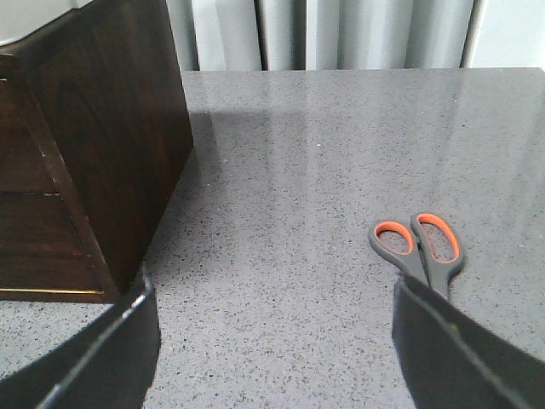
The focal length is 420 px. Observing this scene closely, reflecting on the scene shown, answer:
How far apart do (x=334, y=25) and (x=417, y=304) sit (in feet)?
2.132

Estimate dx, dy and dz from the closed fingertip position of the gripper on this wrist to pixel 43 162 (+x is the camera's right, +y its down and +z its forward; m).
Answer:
(-0.142, -0.052, 0.138)

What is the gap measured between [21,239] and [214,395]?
175 mm

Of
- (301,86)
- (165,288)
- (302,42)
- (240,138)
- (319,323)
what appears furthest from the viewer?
(302,42)

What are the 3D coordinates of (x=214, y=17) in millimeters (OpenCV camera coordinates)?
(-97, -281, 663)

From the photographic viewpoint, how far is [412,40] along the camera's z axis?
0.703m

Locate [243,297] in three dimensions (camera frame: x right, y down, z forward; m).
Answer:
(-0.027, 0.083, 0.340)

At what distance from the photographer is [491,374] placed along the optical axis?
69mm

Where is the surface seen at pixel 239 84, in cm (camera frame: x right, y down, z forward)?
(-5.8, -17.8, 67.2)

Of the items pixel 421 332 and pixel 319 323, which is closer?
pixel 421 332

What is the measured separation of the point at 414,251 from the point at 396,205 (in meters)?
0.075

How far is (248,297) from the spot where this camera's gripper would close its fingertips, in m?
0.230

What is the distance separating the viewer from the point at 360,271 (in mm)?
357

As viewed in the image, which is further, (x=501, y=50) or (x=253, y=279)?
(x=501, y=50)

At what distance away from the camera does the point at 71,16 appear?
0.871 feet

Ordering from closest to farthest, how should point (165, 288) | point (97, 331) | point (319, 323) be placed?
1. point (97, 331)
2. point (319, 323)
3. point (165, 288)

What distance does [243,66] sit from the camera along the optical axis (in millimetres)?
716

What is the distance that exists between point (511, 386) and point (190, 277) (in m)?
0.317

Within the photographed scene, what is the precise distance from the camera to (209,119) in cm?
58.6

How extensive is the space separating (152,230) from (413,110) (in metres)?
0.387

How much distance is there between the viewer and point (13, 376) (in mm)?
72

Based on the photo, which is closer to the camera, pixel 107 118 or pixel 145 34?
pixel 107 118

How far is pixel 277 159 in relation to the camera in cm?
49.9

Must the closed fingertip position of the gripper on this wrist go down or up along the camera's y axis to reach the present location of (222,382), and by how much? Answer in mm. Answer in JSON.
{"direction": "down", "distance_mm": 95}

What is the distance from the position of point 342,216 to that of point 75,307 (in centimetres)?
25.0

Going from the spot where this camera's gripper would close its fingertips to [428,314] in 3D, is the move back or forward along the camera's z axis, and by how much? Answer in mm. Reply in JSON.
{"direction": "back", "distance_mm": 25}

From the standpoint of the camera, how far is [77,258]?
0.310m
